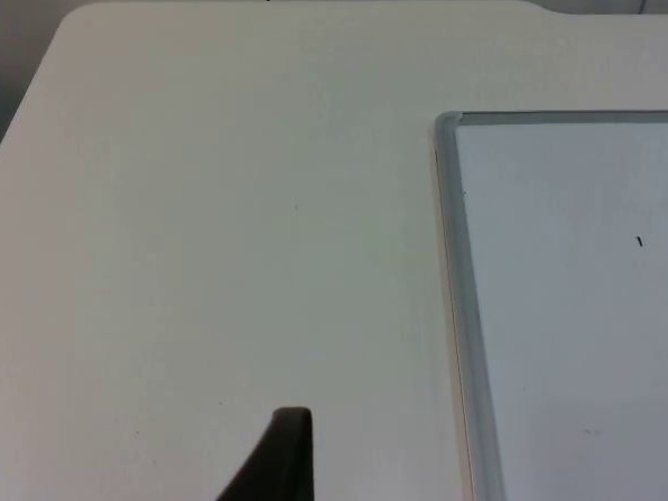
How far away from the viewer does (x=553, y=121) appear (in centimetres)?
60.3

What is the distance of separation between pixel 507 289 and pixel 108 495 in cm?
28.7

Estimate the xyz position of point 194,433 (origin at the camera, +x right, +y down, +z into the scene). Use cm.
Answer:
(-8.4, 11.0, 41.2)

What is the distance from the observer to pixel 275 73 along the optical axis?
2.167 feet

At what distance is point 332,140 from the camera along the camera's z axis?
1.947 ft

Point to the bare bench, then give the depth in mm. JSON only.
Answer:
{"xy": [191, 206], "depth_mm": 541}

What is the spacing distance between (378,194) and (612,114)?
0.745 feet

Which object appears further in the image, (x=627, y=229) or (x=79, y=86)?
(x=79, y=86)

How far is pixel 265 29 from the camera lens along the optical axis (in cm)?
71.3

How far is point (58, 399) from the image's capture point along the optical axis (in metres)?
0.43

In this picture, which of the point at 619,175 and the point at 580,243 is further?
the point at 619,175

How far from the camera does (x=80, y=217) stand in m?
0.53

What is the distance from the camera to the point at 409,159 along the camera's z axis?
0.58 m

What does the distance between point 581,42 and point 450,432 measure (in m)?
0.46

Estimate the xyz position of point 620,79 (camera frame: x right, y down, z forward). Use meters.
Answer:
(0.265, -0.159, 0.647)

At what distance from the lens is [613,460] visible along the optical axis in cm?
39.7

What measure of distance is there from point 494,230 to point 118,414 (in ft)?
0.97

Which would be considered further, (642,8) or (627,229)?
(642,8)
